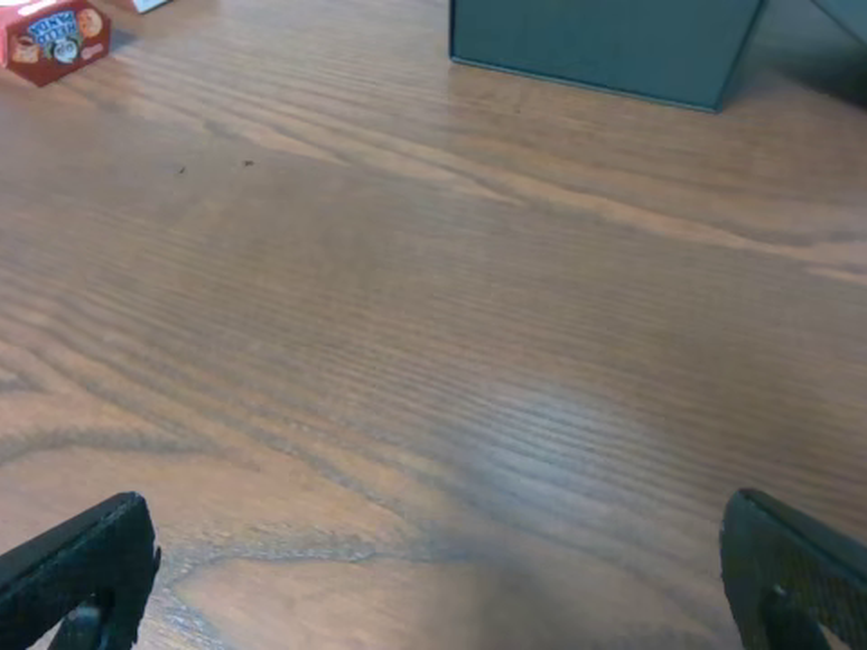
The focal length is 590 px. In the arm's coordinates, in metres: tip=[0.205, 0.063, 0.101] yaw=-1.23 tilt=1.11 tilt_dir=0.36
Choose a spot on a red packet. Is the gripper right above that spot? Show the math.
Red packet: pixel (42, 37)
Where the gripper would land: below the image
Gap right in the image: about -0.261 m
Gap up in the image: about 0.354 m
Image right, in the arm's axes = (cos(yaw), sin(yaw)) = (cos(-1.23), sin(-1.23)) = (0.334, -0.942)
Image up, in the arm's axes = (-sin(yaw), cos(yaw)) = (0.942, 0.334)
Move = gap right * image right + gap up * image up = -0.261 * (0.334, -0.942) + 0.354 * (0.942, 0.334) = (0.246, 0.364) m
Target = tip + move = (0.205, 0.063) + (0.246, 0.364) = (0.451, 0.427) m
Distance to move = sqrt(0.246^2 + 0.364^2) = 0.439 m
Lined up (within 0.02 m)? 0.439 >= 0.02, so no
